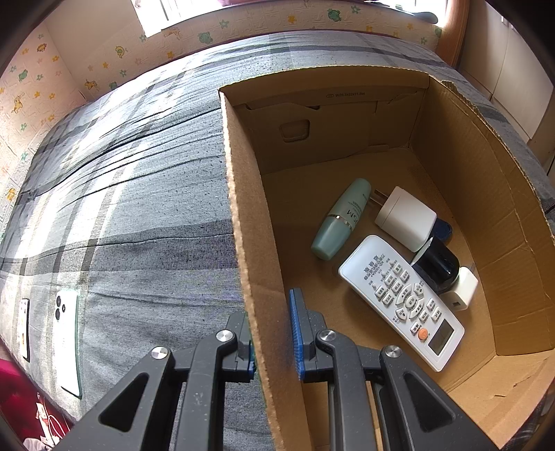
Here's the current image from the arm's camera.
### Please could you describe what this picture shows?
An open cardboard box holding a white keypad device, a teal cylindrical object and a few other small items sits on a grey plaid cover, with black gripper fingers in the foreground.

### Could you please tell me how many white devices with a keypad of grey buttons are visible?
Just one

### distance camera the spot at x=181, y=380
Answer in millimeters. Return JSON.
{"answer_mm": 64}

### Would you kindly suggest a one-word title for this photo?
Box

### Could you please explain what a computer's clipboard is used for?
It temporarily holds text or other data that you copy or cut so that you can paste it elsewhere.

### Which is at a greater distance from the camera, the grey plaid blanket located at x=146, y=215 or the spot at x=241, y=162? Return JSON.
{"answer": "grey plaid blanket located at x=146, y=215"}

